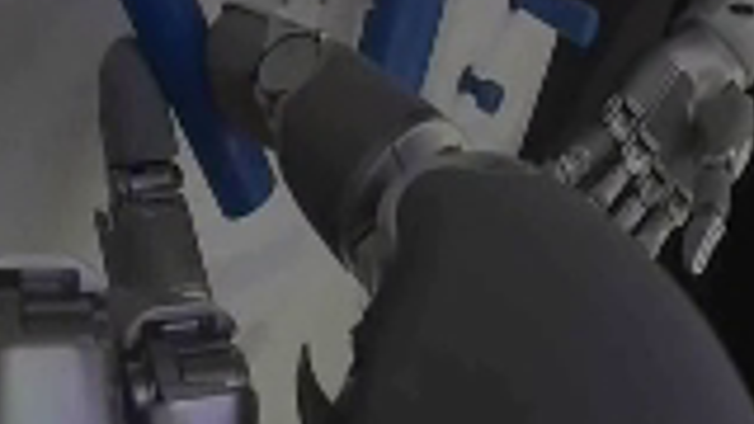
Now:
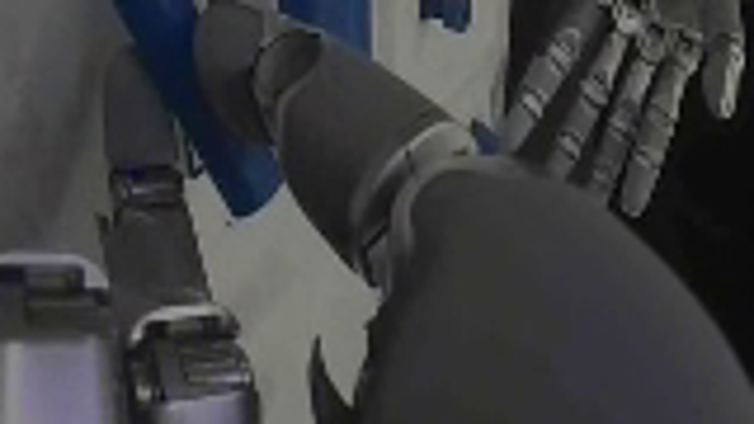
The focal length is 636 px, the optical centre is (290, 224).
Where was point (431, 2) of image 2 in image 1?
[470, 81]
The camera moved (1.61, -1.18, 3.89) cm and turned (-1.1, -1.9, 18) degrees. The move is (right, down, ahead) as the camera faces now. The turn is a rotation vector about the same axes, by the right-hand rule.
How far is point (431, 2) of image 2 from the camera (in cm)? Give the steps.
In image 1: (470, 81)
Lens distortion: too large to triangulate
Estimated depth ~ 25.4 cm
